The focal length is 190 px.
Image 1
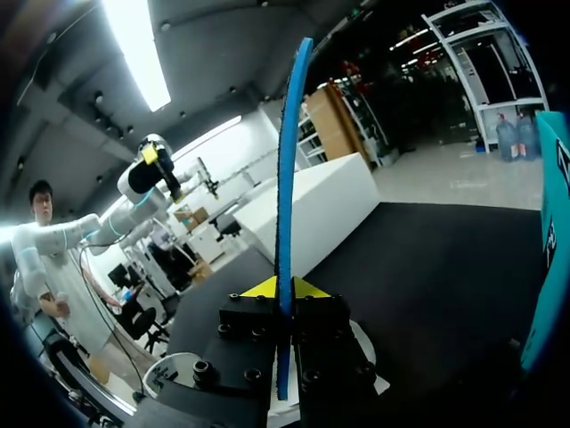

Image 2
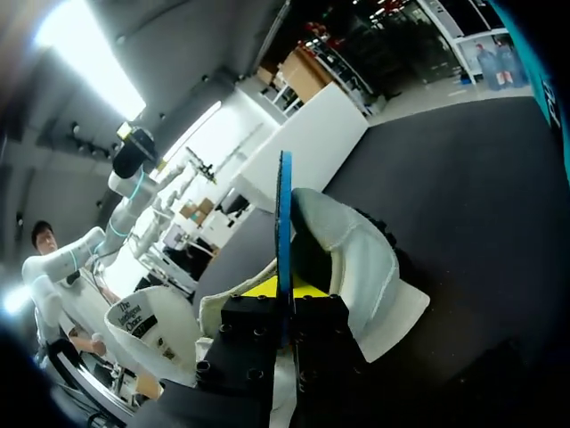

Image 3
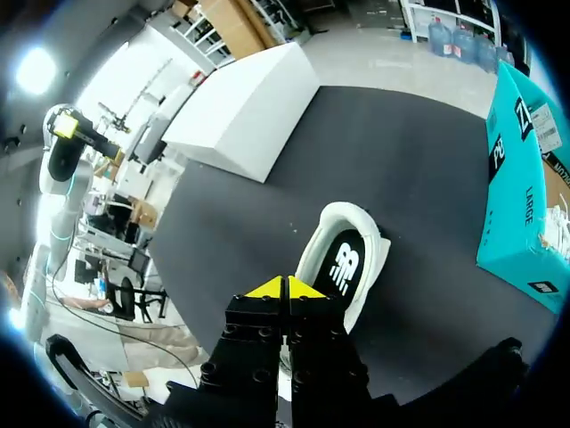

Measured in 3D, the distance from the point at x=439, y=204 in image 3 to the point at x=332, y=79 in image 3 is 1.90 metres.
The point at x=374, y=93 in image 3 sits 0.32 metres from the camera.
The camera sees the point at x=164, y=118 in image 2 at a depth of 3.67 metres.
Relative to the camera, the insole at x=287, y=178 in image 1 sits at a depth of 0.09 metres.
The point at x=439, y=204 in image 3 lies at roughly 0.21 metres from the camera.
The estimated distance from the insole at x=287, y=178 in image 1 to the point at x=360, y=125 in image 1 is 3.38 metres.
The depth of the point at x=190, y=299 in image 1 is 0.56 metres.
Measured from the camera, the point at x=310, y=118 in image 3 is 0.38 metres away.
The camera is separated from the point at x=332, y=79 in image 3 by 1.55 metres.
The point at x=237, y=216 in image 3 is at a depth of 0.39 metres.
